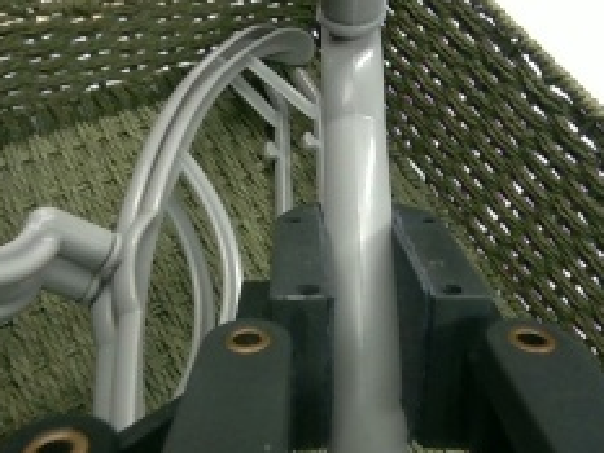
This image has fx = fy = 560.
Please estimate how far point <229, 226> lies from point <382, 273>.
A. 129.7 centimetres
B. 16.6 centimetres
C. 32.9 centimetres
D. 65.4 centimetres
B.
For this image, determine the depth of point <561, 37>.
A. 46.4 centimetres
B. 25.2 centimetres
A.
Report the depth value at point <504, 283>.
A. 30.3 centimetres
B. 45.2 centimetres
A.
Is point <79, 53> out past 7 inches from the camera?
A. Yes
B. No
A.
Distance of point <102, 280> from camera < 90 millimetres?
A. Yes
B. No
B.
